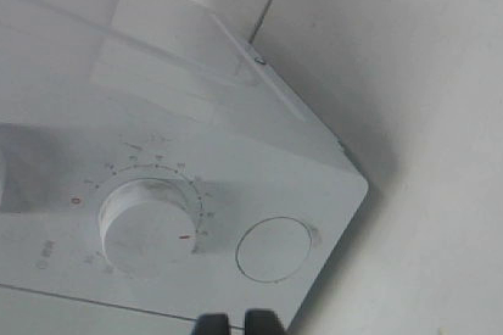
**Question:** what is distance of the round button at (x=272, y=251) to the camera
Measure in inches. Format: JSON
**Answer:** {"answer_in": 10.7}

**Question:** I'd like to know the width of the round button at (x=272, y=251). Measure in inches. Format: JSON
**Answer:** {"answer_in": 1.4}

